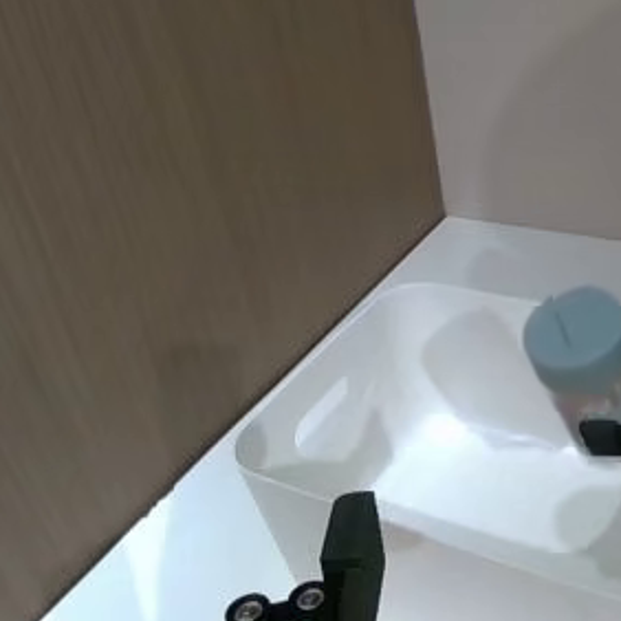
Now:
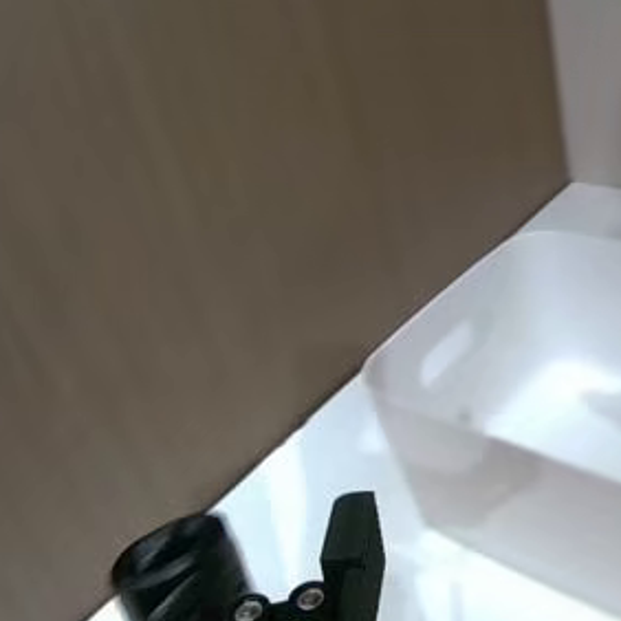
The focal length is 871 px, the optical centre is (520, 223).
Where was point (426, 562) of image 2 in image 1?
out of view
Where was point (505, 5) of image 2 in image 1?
[374, 44]
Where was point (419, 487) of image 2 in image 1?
[295, 560]
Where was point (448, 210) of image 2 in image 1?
[318, 255]
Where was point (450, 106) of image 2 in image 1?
[319, 150]
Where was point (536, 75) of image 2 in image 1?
[407, 113]
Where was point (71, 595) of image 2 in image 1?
out of view
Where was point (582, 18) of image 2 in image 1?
[453, 56]
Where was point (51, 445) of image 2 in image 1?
out of view
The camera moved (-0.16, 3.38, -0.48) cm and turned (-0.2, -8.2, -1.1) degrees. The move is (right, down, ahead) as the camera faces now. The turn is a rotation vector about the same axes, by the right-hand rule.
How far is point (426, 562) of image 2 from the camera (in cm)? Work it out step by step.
Match in image 1: out of view, so can't triangulate
Depth by eye ≈ 52.4 cm
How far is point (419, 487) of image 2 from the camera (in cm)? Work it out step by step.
Match in image 1: (295, 560)
Lens distortion: small
With the camera's turn undone = (295, 560) rotated by (0.2, 8.2, 1.1) degrees = (418, 545)
Shift in y = 545 − 487 = 58 px
Pixels from centre = 545 − 223 = 322 px
Depth = (focal length × move down − pixels from centre × move ahead) / shift = (871 × 3.38 − 322 × (-0.48)) / 58 = (2943.98 − (-154.56)) / 58 = 3098.54 / 58 = 53.4 cm
